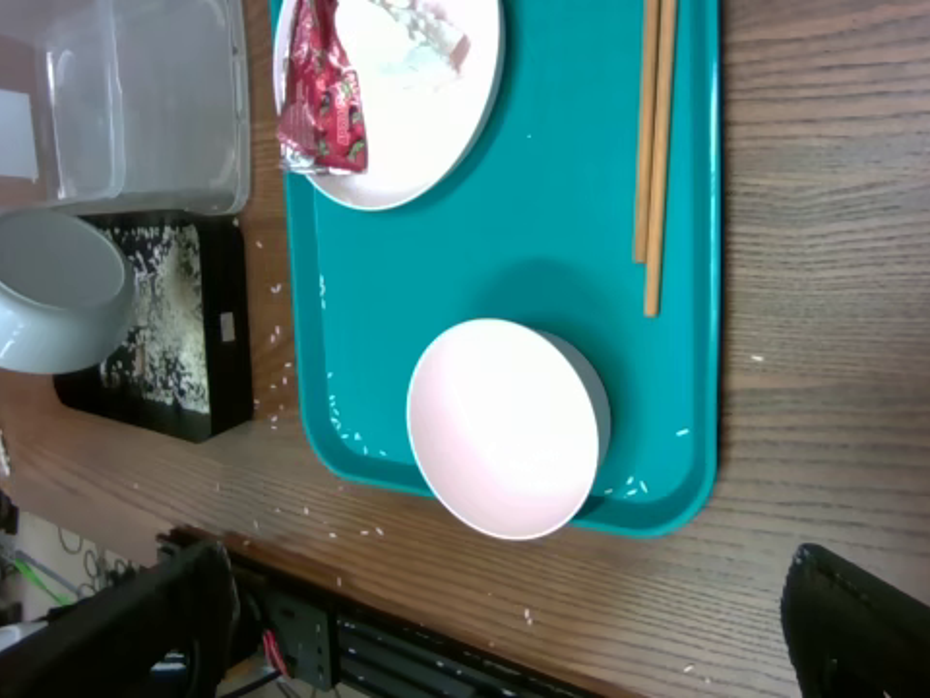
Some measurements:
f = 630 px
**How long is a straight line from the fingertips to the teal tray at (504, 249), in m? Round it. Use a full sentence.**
Distance from the claw tips to the teal tray at (504, 249) is estimated at 0.29 meters.

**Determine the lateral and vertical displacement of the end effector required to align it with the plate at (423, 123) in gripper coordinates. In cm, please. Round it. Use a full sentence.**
In the end effector's frame, pointing the fingers straight at the plate at (423, 123) calls for a shift of 5 centimeters left and 4 centimeters up.

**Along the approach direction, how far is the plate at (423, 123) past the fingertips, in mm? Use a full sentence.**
The fingertips would draw level with the plate at (423, 123) after a forward move of 339 millimeters.

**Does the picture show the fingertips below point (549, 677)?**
No.

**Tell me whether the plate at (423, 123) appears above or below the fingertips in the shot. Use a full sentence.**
In the shot, the plate at (423, 123) is above the fingertips.

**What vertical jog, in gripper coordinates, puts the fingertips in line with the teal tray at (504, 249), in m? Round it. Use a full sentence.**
For the arm to point straight at the teal tray at (504, 249), its up/down shift in the gripper's frame is 0.03 meters down.

